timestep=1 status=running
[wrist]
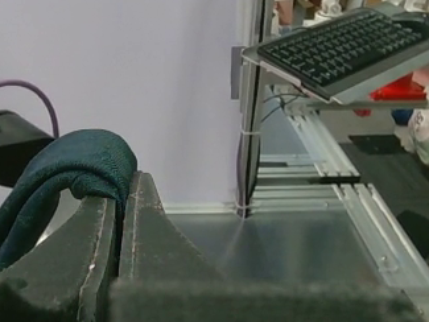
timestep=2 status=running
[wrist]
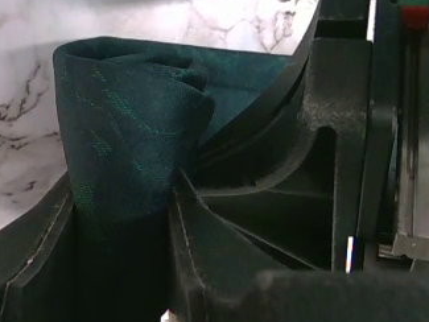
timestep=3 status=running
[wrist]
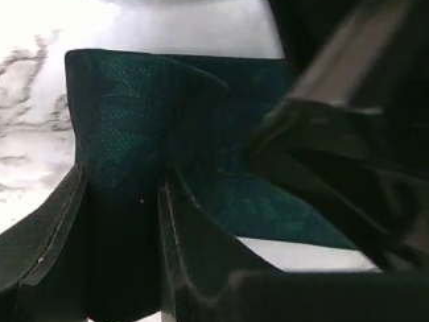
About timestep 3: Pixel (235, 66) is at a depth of 20.4 centimeters.
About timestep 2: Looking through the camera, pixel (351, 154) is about 10.6 centimeters away.
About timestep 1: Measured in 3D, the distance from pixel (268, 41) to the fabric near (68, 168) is 74.7 centimeters.
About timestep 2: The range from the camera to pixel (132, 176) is 10.7 centimeters.
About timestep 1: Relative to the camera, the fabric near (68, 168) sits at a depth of 12.7 centimeters.
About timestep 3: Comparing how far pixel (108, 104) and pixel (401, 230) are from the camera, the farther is pixel (108, 104).
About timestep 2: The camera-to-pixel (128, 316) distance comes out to 11.7 centimeters.
